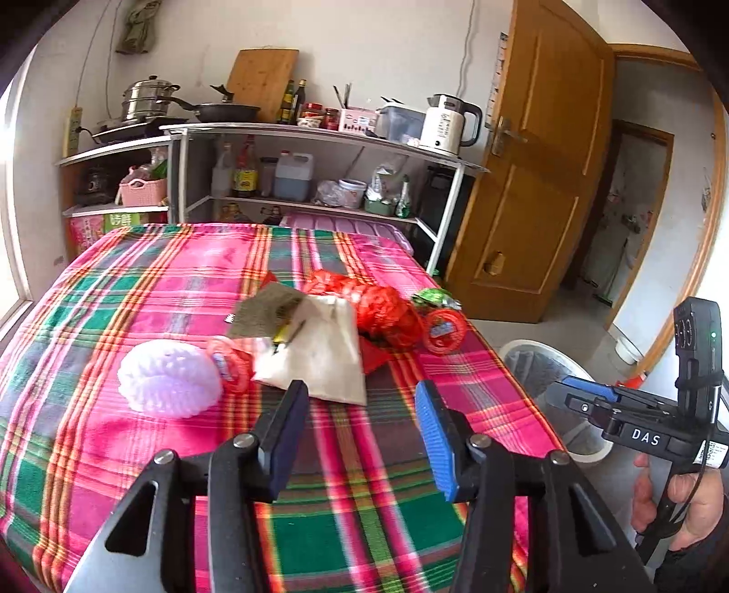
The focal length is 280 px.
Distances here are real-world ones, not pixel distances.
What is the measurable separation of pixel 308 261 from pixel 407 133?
36.63 inches

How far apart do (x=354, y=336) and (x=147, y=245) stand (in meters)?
0.39

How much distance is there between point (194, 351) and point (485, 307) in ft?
4.69

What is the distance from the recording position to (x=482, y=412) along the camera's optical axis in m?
0.22

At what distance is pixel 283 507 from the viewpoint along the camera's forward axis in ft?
0.43

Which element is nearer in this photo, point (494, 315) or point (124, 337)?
point (124, 337)

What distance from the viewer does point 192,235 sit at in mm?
406

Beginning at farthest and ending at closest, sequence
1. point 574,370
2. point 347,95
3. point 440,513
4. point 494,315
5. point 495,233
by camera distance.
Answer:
point 494,315 → point 495,233 → point 347,95 → point 574,370 → point 440,513

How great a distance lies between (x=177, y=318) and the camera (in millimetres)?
240

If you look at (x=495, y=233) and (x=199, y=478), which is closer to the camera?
(x=199, y=478)

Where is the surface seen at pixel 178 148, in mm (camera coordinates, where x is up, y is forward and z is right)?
(581, 702, -636)

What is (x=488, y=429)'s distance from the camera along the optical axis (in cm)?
20.5

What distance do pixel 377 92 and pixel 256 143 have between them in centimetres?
62.5

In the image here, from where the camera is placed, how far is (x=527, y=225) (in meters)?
1.12

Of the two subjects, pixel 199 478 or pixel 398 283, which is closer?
pixel 199 478

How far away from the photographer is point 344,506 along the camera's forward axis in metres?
0.14

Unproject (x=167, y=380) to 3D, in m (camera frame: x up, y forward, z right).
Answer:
(-0.039, 0.134, -0.113)

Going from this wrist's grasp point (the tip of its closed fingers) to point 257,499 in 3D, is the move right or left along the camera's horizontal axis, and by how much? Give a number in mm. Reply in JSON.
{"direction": "left", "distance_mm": 27}

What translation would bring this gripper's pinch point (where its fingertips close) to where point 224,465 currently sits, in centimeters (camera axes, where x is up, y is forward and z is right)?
(-0.5, -7.1, -3.6)

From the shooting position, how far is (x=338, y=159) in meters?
1.21

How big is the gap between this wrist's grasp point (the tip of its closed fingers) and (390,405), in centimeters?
9.3

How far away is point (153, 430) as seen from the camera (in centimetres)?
14.2

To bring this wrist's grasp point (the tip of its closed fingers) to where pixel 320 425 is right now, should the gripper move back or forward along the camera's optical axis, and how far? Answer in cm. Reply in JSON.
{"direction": "forward", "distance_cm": 5.4}

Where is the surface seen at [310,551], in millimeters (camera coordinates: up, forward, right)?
(-129, 111, -27)

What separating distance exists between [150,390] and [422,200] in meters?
1.37

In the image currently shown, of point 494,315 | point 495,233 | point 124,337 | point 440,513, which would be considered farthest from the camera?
point 494,315

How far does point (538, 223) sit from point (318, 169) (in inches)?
43.45
